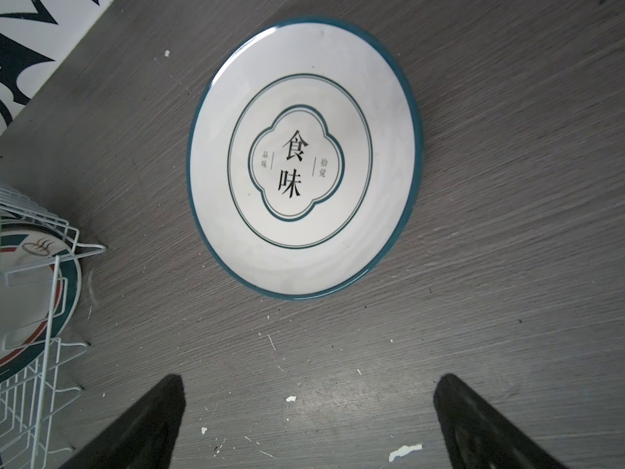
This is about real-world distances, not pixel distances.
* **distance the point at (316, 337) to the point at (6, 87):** 0.615 m
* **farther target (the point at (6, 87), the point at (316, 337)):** the point at (6, 87)
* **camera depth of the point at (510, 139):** 0.189 m
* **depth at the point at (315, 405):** 0.261 m
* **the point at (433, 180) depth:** 0.210 m
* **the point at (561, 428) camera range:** 0.185 m
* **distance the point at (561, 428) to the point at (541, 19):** 0.267 m
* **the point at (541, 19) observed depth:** 0.179 m
